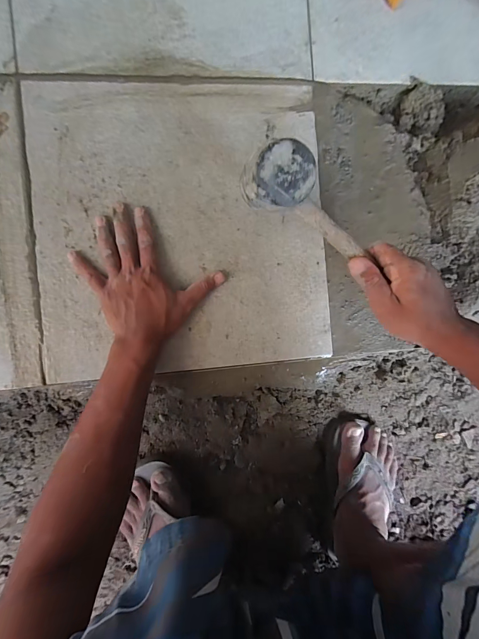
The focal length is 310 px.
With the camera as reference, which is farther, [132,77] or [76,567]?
[132,77]

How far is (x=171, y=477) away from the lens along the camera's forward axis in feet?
1.48

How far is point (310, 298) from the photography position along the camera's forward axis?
1.479 feet

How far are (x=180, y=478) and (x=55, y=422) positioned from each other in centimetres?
20.5

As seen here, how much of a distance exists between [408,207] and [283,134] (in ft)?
0.72

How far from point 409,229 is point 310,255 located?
6.51 inches

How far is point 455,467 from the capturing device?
0.56 meters

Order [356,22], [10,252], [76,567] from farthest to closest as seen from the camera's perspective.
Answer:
[356,22], [10,252], [76,567]

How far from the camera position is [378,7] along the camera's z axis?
45.7 centimetres

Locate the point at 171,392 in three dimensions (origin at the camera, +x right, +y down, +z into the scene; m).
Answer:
(-0.100, 0.108, 0.451)

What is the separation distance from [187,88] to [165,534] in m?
0.52

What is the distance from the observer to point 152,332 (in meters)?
0.37

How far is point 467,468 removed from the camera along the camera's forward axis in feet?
1.85

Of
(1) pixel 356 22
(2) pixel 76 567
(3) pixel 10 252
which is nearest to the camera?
(2) pixel 76 567

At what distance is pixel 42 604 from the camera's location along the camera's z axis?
25.0cm

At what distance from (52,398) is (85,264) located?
196 millimetres

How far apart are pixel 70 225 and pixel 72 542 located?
1.176 ft

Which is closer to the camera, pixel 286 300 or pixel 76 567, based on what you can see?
pixel 76 567

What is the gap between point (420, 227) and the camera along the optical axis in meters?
0.47

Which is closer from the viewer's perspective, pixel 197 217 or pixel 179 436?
pixel 197 217

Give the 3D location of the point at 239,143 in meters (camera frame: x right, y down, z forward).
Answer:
(-0.001, -0.250, 0.433)

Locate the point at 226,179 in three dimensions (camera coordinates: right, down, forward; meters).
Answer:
(-0.019, -0.198, 0.432)

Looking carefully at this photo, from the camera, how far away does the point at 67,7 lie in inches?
15.91
